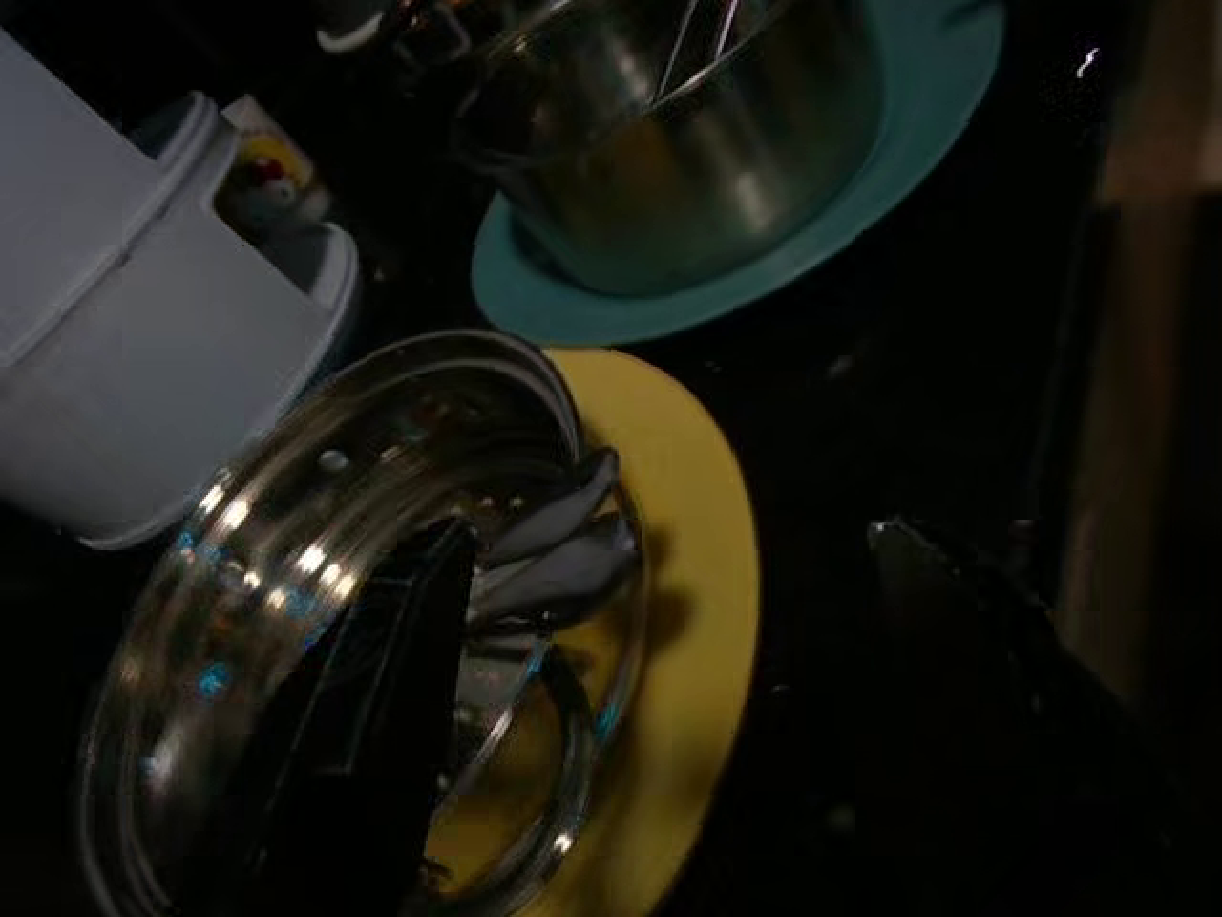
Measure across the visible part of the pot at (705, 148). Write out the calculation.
Actual size ≈ 15.0 cm
Edges: (455, 148), (871, 148)
Apparent size = 871 - 455 = 416 px
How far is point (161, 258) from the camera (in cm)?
34.9
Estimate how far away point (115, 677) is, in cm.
23.6
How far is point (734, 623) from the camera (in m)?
0.180
